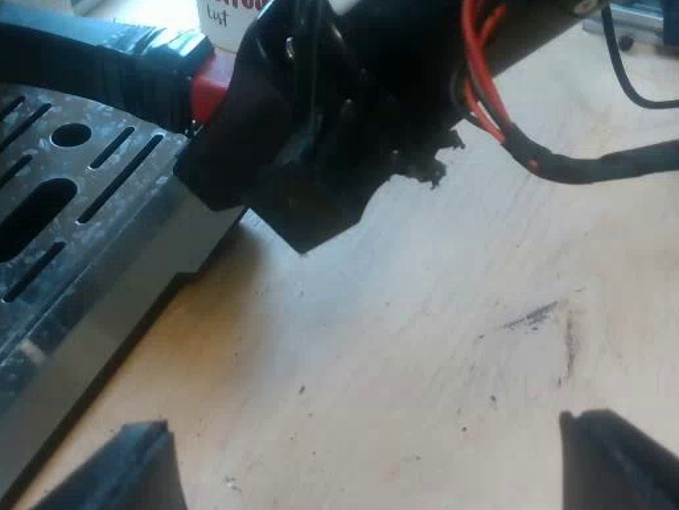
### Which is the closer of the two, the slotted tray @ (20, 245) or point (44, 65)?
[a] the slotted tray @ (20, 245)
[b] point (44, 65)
b

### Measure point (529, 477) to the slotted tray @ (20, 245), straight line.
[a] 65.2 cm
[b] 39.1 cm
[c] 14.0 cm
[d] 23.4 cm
d

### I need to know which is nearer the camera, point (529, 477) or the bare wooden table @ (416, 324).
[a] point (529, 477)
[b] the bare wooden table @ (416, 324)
a

